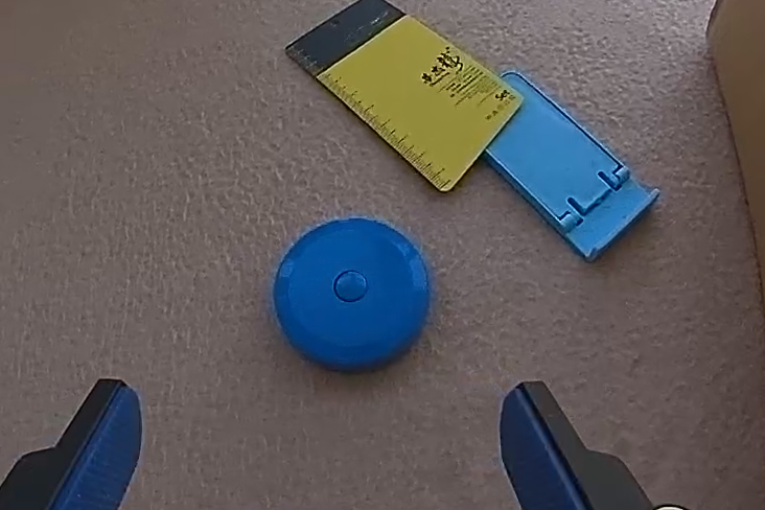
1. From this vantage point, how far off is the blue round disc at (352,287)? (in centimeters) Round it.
It's about 20 centimeters away.
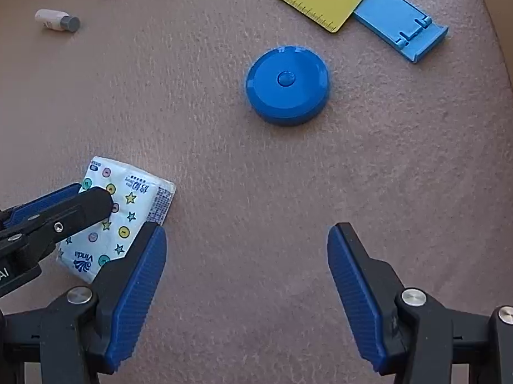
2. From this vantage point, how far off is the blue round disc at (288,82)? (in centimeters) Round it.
It's about 20 centimeters away.
